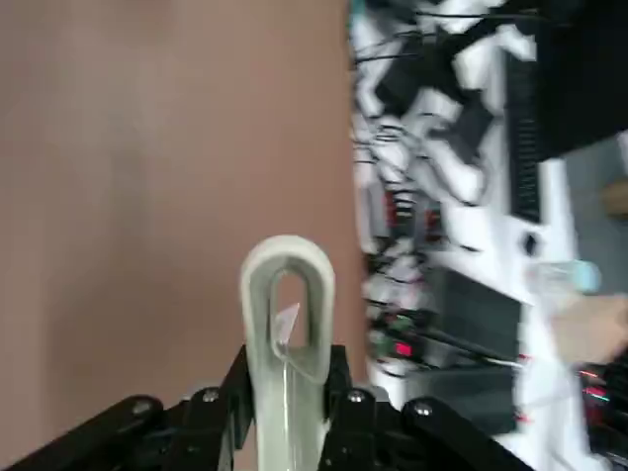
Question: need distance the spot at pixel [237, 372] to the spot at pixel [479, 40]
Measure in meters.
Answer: That's roughly 0.837 m.

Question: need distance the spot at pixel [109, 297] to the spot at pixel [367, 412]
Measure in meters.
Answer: That's roughly 0.404 m.

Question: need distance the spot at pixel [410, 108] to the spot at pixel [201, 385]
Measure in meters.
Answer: That's roughly 0.583 m.

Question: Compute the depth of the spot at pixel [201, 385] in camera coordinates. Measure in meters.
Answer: It's about 0.454 m away.

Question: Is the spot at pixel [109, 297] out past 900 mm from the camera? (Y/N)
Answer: N

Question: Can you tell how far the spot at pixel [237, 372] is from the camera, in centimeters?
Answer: Maybe 12.5 cm.

